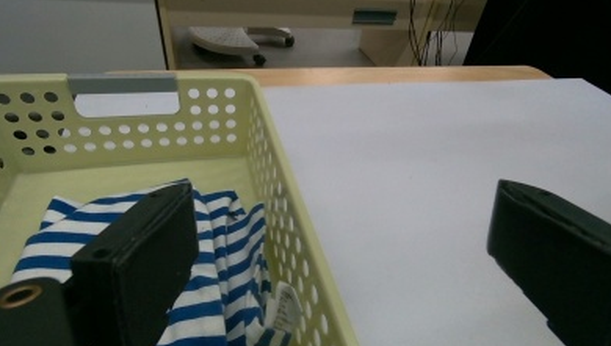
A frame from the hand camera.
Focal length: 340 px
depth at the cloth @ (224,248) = 24 centimetres.
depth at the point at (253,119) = 29 centimetres.
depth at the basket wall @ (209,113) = 30 centimetres.
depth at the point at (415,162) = 37 centimetres.
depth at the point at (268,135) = 24 centimetres.
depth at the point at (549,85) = 57 centimetres.
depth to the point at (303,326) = 19 centimetres.
